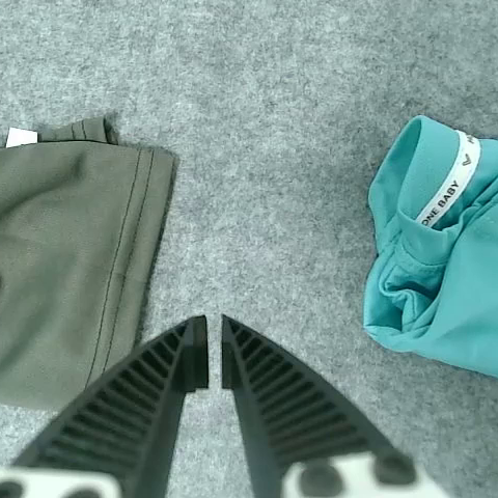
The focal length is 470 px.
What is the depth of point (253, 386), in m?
0.103
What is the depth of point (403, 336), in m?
0.212
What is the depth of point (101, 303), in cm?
24.0
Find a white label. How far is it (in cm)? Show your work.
Position in the image: (466, 163)
Edge pixels: (430, 226), (472, 137)
Apparent size = sqrt((472 - 430)^2 + (226 - 137)^2) = 98 px
True size: about 4.4 cm
Distance = focal length * true size / apparent size = 470 * 4.4 / 98 = 21.1 cm
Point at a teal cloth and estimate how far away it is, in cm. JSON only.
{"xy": [466, 293], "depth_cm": 20.4}
